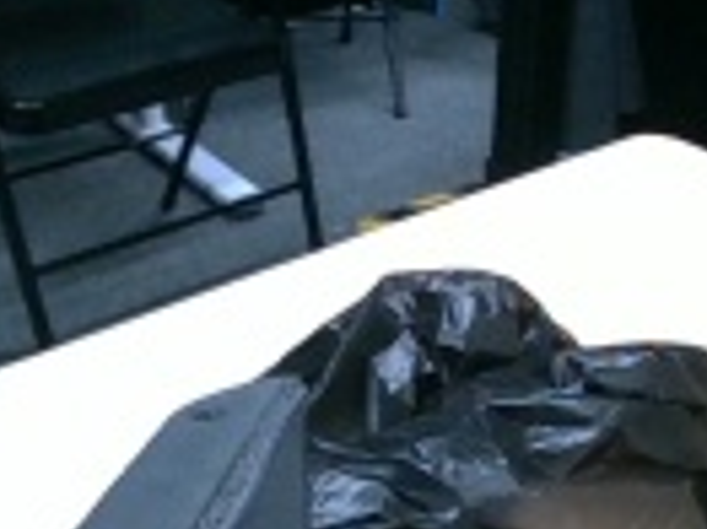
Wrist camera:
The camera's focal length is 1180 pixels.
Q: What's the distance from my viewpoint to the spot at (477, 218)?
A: About 0.68 meters.
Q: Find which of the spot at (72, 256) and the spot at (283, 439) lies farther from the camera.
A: The spot at (72, 256).
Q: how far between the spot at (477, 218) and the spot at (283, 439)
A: About 0.60 meters.
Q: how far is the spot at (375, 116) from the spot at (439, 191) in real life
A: About 0.35 meters.
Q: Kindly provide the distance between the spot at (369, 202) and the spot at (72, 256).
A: About 0.54 meters.
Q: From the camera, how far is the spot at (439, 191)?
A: About 2.16 meters.
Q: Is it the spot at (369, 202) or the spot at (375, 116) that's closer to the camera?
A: The spot at (369, 202).
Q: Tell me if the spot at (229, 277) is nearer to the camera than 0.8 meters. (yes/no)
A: No.
